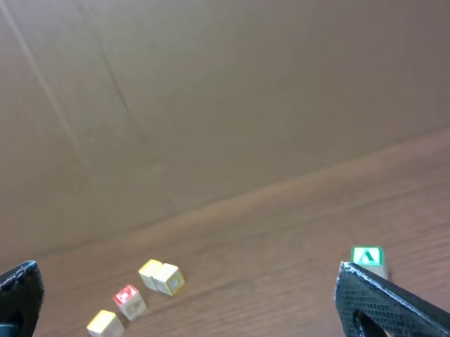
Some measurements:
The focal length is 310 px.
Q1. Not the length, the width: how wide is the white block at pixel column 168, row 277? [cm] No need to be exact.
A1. 4 centimeters

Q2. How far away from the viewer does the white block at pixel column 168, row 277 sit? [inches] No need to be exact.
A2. 17 inches

